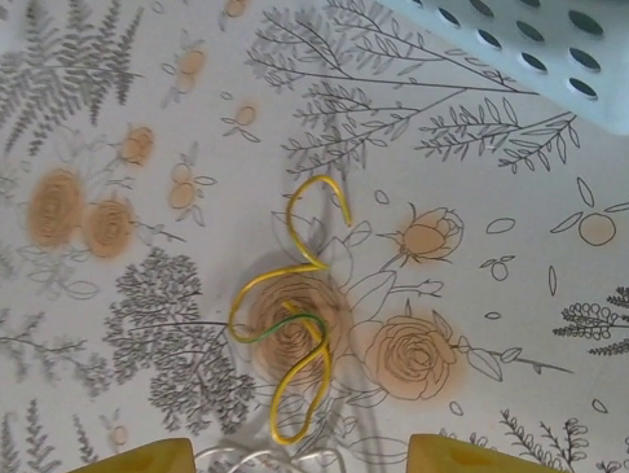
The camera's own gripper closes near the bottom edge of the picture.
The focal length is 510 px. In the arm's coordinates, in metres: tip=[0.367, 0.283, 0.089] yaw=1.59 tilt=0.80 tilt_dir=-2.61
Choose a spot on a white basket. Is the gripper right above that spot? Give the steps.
White basket: pixel (603, 35)
Where the gripper would land: (405, 431)
Gap right in the picture ≈ 0.062 m
Gap up in the picture ≈ 0.080 m
Picture right, in the arm's axes = (cos(yaw), sin(yaw)) = (cos(1.59), sin(1.59)) = (-0.019, 1.000)
Picture up, in the arm's axes = (-sin(yaw), cos(yaw)) = (-1.000, -0.019)
Move = gap right · picture right + gap up · picture up = 0.062 · (-0.019, 1.000) + 0.080 · (-1.000, -0.019) = (-0.081, 0.060) m
New position = tip + move = (0.367, 0.283) + (-0.081, 0.060) = (0.286, 0.343) m
Distance to move = √((-0.081)² + 0.060²) = 0.101 m
Lined up (within 0.02 m)? 0.101 ≥ 0.02, so no
